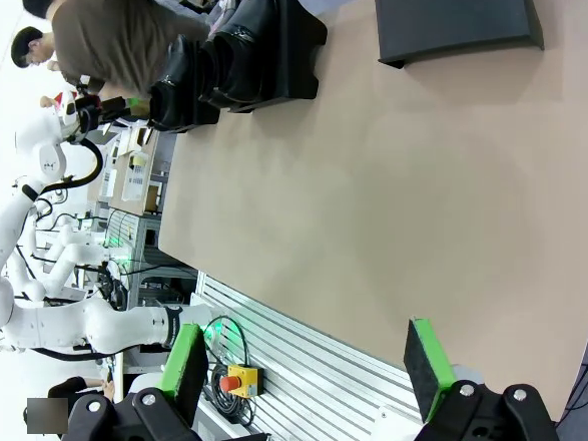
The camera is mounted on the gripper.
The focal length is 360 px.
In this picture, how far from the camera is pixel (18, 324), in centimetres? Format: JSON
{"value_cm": 73.3}
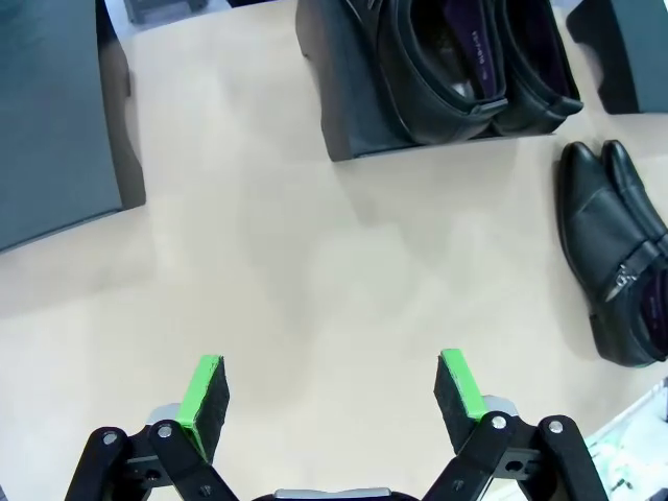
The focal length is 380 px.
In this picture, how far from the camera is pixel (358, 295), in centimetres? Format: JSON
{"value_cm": 34.6}
